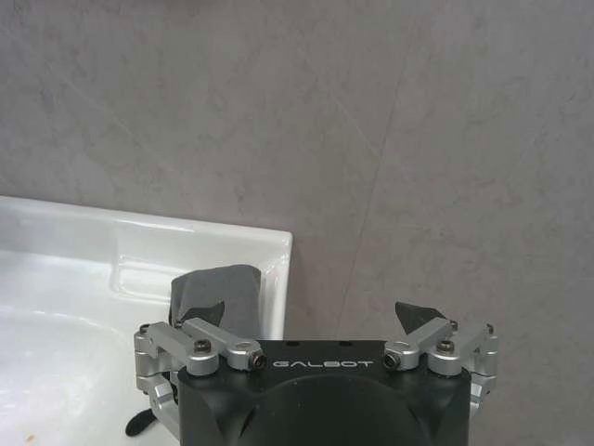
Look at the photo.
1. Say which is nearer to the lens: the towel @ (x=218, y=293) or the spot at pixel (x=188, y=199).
towel @ (x=218, y=293)
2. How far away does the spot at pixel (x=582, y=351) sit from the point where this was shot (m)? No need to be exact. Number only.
0.56
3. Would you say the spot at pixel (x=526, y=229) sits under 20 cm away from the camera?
No.
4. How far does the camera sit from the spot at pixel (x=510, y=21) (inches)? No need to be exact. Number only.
14
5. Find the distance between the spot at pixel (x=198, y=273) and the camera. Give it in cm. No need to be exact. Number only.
41
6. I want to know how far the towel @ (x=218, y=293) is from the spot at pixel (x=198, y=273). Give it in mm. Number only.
47
